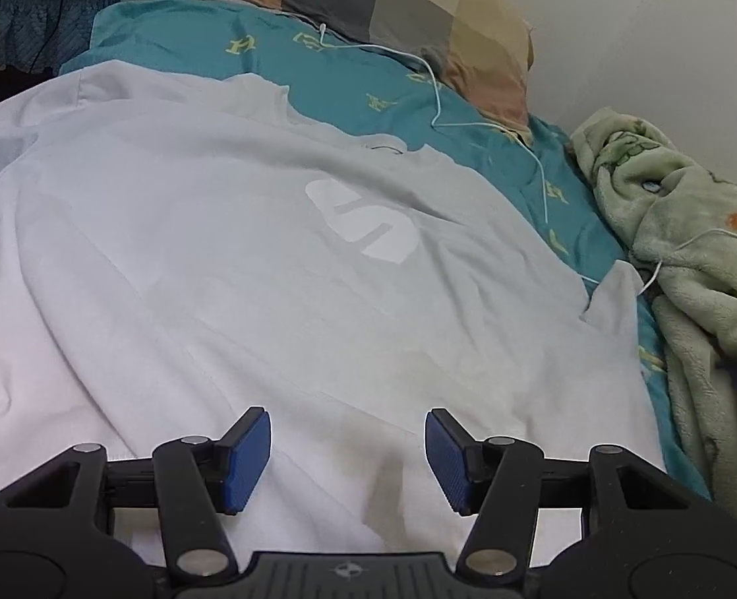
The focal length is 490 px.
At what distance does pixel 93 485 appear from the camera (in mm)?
74

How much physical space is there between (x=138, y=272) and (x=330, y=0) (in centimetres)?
76.9

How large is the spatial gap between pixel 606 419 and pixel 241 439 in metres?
0.300

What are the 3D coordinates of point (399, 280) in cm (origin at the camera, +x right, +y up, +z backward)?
(2.0, 1.2, -32.9)

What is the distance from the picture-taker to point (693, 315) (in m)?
0.498

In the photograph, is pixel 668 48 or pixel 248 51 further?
pixel 668 48

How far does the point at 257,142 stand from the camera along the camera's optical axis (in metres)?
0.350

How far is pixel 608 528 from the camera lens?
0.211 feet

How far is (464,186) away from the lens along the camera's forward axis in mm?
500

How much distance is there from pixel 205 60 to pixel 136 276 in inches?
14.55

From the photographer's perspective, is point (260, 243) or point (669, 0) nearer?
point (260, 243)

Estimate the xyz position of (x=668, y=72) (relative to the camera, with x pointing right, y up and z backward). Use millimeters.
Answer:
(804, 602, -1030)

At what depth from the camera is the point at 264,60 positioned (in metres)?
0.547

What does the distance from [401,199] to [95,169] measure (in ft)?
0.820

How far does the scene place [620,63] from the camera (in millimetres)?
1187

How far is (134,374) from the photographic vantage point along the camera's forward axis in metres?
0.184

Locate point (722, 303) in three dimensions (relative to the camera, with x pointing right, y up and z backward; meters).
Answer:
(0.409, -0.004, -0.459)

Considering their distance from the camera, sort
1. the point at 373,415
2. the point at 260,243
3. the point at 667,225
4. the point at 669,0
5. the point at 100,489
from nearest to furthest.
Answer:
1. the point at 100,489
2. the point at 373,415
3. the point at 260,243
4. the point at 667,225
5. the point at 669,0

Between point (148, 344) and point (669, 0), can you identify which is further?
point (669, 0)

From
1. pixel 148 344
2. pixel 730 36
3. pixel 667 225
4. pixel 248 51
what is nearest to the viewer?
pixel 148 344

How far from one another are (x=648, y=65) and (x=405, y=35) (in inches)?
30.15

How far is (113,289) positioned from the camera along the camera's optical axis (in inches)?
8.20

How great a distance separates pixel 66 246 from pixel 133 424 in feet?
0.347
